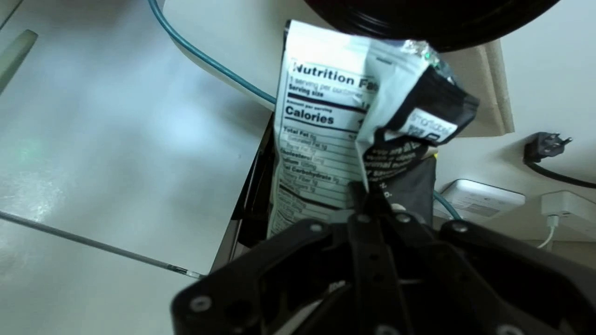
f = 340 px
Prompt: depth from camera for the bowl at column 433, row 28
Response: approx. 10.1 in

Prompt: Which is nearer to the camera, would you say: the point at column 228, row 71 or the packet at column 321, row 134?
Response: the packet at column 321, row 134

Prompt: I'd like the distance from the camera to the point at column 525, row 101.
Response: approx. 14.0 in

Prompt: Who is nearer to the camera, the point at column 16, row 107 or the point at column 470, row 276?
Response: the point at column 470, row 276

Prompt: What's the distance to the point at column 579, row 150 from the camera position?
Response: approx. 15.7 in

